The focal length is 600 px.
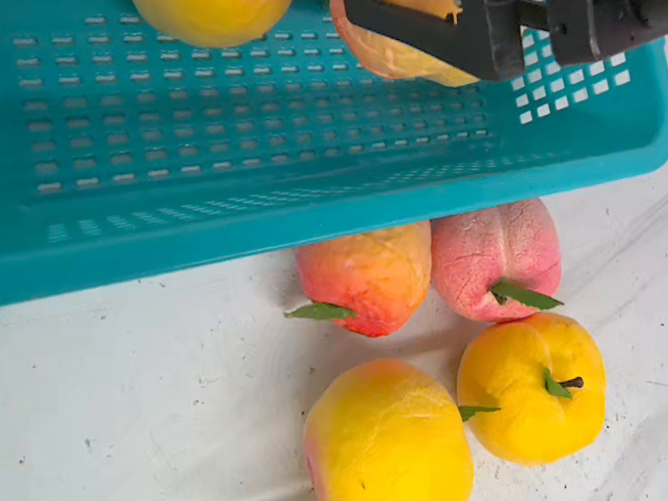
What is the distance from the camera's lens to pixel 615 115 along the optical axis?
0.317 m

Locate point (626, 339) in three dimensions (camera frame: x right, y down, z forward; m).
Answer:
(0.208, 0.058, 0.409)

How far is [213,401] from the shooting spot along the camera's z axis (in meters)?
0.298

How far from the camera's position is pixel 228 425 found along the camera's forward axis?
0.300 m

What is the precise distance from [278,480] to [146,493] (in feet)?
0.201

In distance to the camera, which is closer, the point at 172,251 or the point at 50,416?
the point at 172,251

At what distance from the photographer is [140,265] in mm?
194

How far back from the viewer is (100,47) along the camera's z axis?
291 mm

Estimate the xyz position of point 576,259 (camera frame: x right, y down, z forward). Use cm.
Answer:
(16.9, 0.5, 39.8)

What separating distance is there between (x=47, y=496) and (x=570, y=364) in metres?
0.246

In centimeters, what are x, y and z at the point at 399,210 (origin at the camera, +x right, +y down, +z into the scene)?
(2.7, -1.5, 22.9)

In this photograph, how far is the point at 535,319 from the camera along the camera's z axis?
0.317 meters

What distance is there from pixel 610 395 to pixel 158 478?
0.288m

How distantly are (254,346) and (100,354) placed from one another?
0.070 meters

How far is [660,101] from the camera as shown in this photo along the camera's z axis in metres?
0.298

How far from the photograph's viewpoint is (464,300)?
31.0 centimetres

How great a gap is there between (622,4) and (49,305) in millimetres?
251

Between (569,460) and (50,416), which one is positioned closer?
(50,416)

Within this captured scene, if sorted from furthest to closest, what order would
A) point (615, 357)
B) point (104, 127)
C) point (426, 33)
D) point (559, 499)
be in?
1. point (615, 357)
2. point (559, 499)
3. point (104, 127)
4. point (426, 33)

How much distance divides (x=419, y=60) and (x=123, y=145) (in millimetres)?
145

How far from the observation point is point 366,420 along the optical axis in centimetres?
25.9

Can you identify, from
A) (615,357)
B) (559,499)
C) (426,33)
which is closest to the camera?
(426,33)

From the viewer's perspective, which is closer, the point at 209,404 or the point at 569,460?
the point at 209,404
